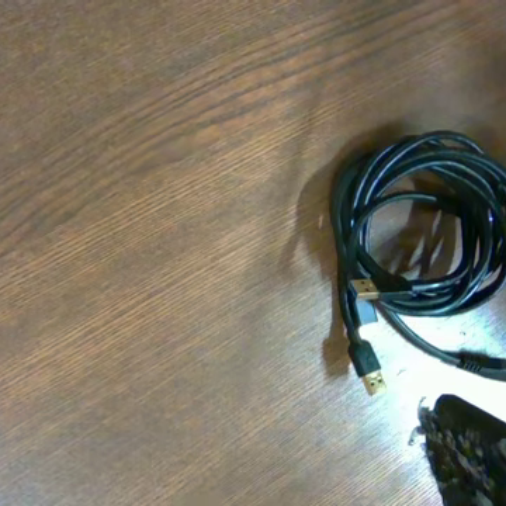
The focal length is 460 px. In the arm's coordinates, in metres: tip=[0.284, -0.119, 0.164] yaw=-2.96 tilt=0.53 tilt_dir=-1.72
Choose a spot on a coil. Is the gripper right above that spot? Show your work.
Coil: at (430, 226)
Where the gripper would land: (160, 323)
Offset right in the image: about 0.180 m
Offset up in the image: about 0.062 m
Image right, in the arm's axes = (cos(yaw), sin(yaw)) = (cos(-2.96), sin(-2.96)) = (-0.984, -0.181)
Image up, in the arm's axes = (-sin(yaw), cos(yaw)) = (0.181, -0.984)
Move = offset right * image right + offset up * image up = 0.180 * (-0.984, -0.181) + 0.062 * (0.181, -0.984) = (-0.166, -0.094) m
New position = tip + move = (0.284, -0.119) + (-0.166, -0.094) = (0.118, -0.213) m
Length of the move = sqrt((-0.166)^2 + (-0.094)^2) = 0.191 m
Lined up (within 0.02 m)? 0.191 >= 0.02, so no
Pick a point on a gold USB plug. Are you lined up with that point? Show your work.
Gold USB plug: at (370, 378)
Where the gripper would land: (160, 323)
Offset right in the image: about 0.128 m
Offset up in the image: about -0.034 m
Image right, in the arm's axes = (cos(yaw), sin(yaw)) = (cos(-2.96), sin(-2.96)) = (-0.984, -0.181)
Image up, in the arm's axes = (-sin(yaw), cos(yaw)) = (0.181, -0.984)
Move = offset right * image right + offset up * image up = 0.128 * (-0.984, -0.181) + (-0.034) * (0.181, -0.984) = (-0.132, 0.010) m
New position = tip + move = (0.284, -0.119) + (-0.132, 0.010) = (0.152, -0.109) m
Length of the move = sqrt((-0.132)^2 + 0.010^2) = 0.132 m
Lined up (within 0.02 m)? 0.132 >= 0.02, so no
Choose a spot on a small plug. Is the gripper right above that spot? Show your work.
Small plug: at (501, 368)
Where the gripper would land: (160, 323)
Offset right in the image: about 0.225 m
Offset up in the image: about -0.032 m
Image right, in the arm's axes = (cos(yaw), sin(yaw)) = (cos(-2.96), sin(-2.96)) = (-0.984, -0.181)
Image up, in the arm's axes = (-sin(yaw), cos(yaw)) = (0.181, -0.984)
Move = offset right * image right + offset up * image up = 0.225 * (-0.984, -0.181) + (-0.032) * (0.181, -0.984) = (-0.227, -0.009) m
New position = tip + move = (0.284, -0.119) + (-0.227, -0.009) = (0.057, -0.128) m
Length of the move = sqrt((-0.227)^2 + (-0.009)^2) = 0.227 m
Lined up (within 0.02 m)? 0.227 >= 0.02, so no
